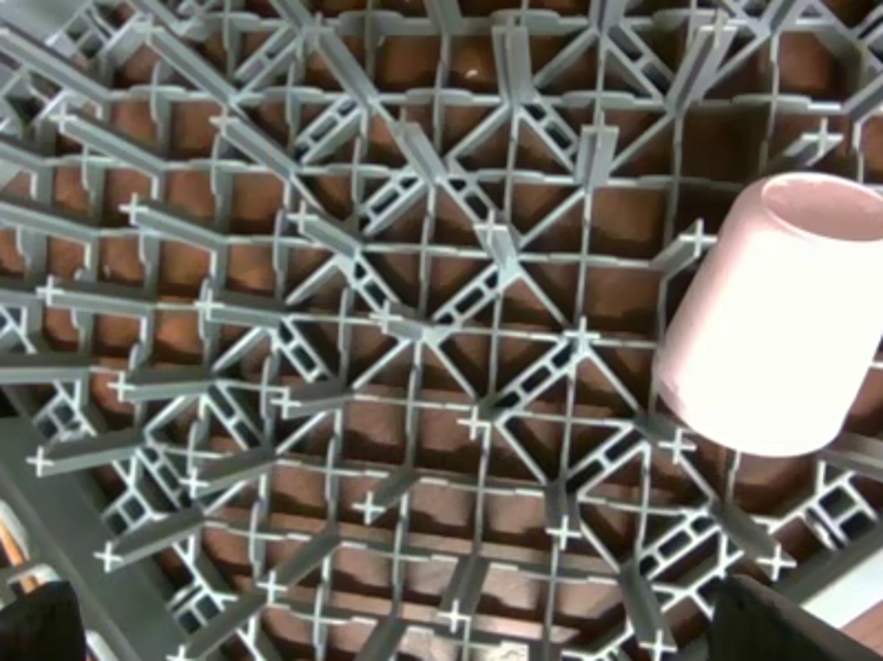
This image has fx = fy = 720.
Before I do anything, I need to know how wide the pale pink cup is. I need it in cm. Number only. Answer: 6.5
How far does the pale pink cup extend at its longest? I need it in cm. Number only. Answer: 10.2
